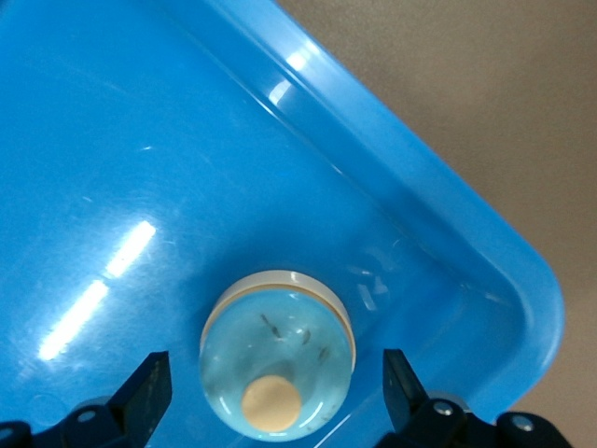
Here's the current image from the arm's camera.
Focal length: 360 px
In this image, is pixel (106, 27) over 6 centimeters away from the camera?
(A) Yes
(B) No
A
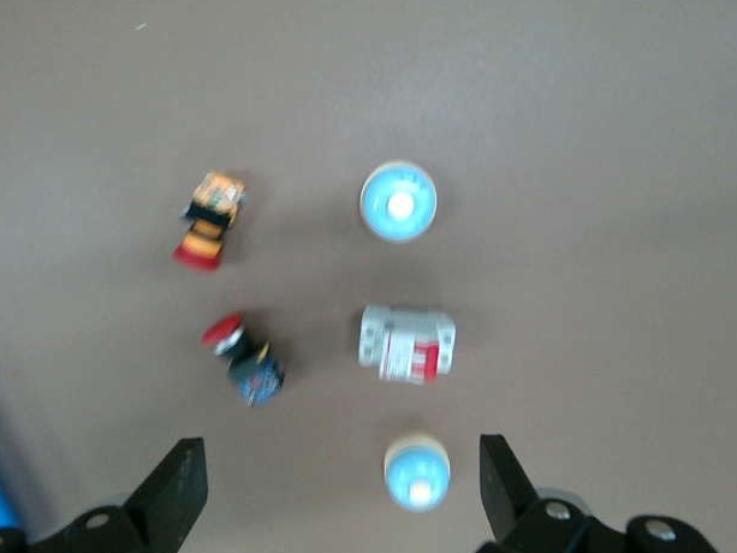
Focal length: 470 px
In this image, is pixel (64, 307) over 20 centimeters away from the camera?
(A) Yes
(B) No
A
